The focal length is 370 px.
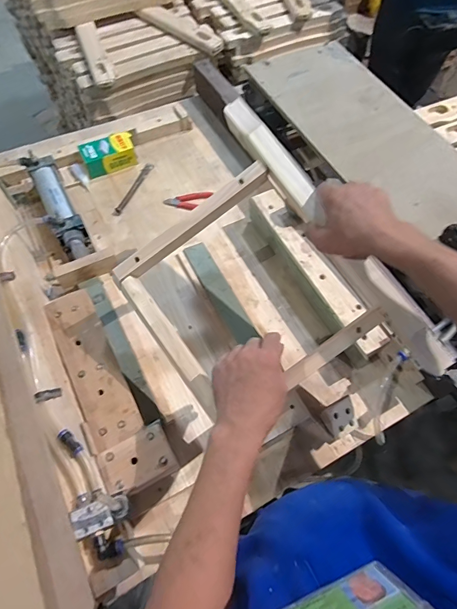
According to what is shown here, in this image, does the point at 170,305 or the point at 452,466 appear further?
the point at 452,466

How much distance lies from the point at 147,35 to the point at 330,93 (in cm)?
77.6

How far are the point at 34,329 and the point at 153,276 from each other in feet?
0.802

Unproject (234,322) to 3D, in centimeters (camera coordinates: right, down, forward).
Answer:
(1.2, 3.4, 72.4)

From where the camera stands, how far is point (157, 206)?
2.872 ft

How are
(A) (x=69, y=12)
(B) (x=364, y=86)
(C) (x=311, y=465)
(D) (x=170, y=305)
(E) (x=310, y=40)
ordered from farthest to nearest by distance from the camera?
(E) (x=310, y=40), (A) (x=69, y=12), (B) (x=364, y=86), (D) (x=170, y=305), (C) (x=311, y=465)

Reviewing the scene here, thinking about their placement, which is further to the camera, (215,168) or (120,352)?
(215,168)

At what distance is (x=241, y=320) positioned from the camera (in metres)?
0.722

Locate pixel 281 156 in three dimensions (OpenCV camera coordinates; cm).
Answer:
(7.8, -21.9, 55.1)

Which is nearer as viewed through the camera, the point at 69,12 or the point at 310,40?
the point at 69,12

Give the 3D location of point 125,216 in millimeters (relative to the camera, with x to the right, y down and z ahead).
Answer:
(-236, -202, 859)

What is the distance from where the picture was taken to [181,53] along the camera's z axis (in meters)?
1.264

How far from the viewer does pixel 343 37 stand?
1.417 meters

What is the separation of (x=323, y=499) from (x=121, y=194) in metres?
0.752

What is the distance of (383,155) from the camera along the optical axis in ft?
2.504

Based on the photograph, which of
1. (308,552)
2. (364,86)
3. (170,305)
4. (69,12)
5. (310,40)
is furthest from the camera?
(310,40)

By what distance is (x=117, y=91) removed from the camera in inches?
48.43

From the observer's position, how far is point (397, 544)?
322 mm

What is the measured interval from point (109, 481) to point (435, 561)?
0.417 metres

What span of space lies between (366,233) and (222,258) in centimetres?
40.3

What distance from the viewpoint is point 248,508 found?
0.601 metres

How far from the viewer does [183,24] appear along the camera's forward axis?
49.55 inches

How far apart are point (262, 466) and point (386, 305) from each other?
1.095ft
